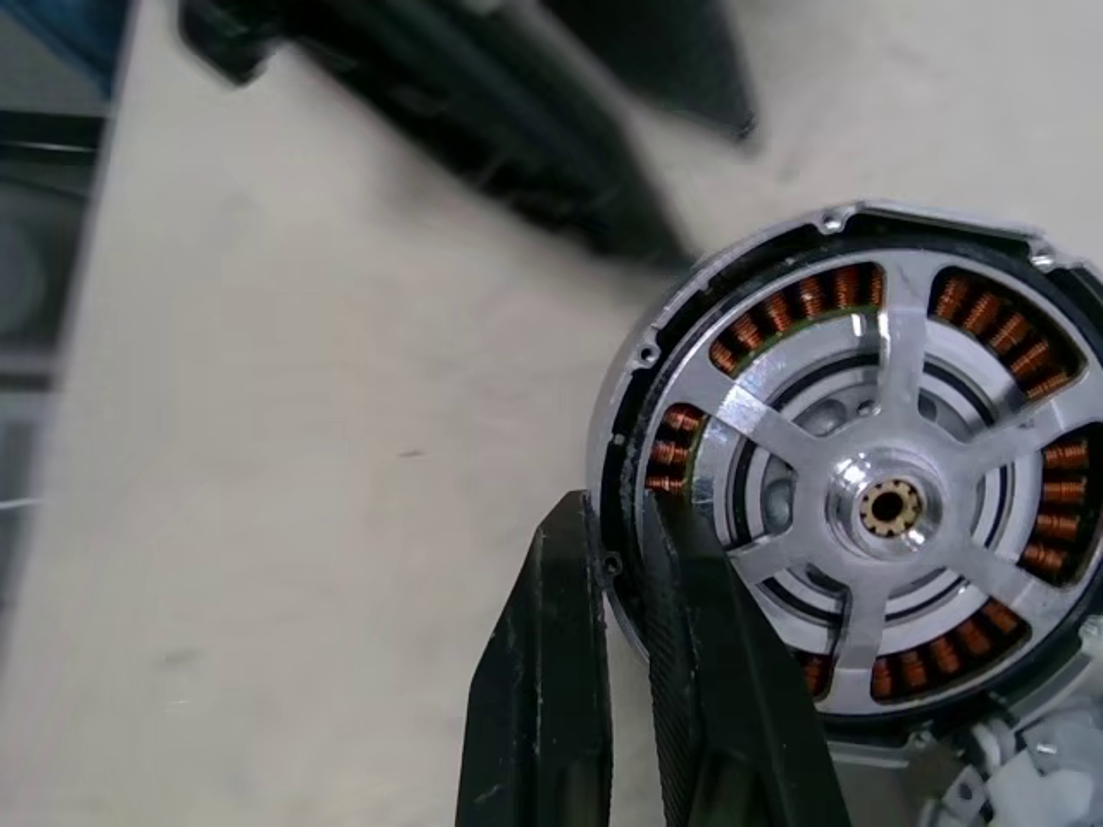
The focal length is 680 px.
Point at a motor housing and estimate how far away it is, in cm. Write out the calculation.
Position in the image: (862, 498)
Opposite edges: (845, 205), (845, 752)
Apparent span = 752 - 205 = 547 px
Real span ≈ 7.6 cm
Depth = focal length * real span / apparent span = 680 * 7.6 / 547 = 9.4 cm
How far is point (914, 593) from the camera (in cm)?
9.6
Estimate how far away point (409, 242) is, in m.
0.16
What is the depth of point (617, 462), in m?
0.10
